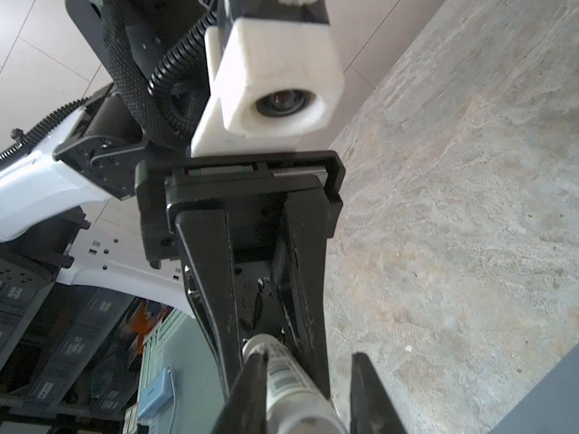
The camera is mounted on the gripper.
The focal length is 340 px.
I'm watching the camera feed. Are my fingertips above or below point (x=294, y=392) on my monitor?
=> above
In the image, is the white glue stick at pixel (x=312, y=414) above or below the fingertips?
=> below
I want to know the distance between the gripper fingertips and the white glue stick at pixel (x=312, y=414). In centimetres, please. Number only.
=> 1.2
